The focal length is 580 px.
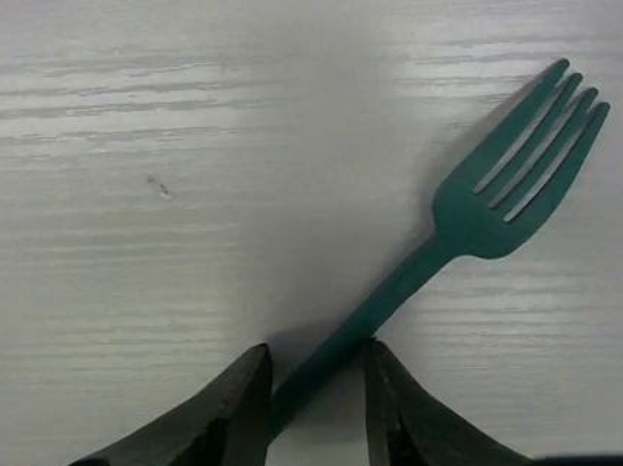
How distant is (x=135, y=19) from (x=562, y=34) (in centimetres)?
9.3

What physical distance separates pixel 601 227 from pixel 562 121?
0.027 meters

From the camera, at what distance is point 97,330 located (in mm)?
148

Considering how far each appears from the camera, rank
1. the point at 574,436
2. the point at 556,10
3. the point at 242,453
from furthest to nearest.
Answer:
the point at 574,436
the point at 556,10
the point at 242,453

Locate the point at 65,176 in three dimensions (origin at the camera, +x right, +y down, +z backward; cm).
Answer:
(-5.8, -1.3, -13.9)

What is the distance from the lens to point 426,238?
0.138 meters

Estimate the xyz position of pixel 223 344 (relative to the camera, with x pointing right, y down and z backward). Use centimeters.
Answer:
(-2.3, 2.8, -14.7)

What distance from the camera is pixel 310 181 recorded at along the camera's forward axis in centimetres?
13.6

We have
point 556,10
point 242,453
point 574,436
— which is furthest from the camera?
point 574,436

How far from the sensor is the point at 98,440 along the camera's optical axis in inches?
6.11

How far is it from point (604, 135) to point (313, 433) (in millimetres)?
103

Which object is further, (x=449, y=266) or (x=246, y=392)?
(x=449, y=266)

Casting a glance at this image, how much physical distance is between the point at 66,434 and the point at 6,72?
93mm

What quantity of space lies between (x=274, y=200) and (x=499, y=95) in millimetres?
56

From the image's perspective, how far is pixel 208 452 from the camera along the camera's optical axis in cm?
8.1

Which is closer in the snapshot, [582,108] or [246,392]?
[246,392]

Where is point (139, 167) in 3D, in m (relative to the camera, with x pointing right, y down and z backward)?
(-0.040, -0.015, -0.138)

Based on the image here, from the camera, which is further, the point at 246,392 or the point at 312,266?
the point at 312,266

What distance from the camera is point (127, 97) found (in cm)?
13.4

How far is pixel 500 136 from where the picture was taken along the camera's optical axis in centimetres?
12.9

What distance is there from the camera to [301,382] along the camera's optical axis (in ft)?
0.479

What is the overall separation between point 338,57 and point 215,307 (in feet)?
0.217

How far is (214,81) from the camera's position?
5.22 inches
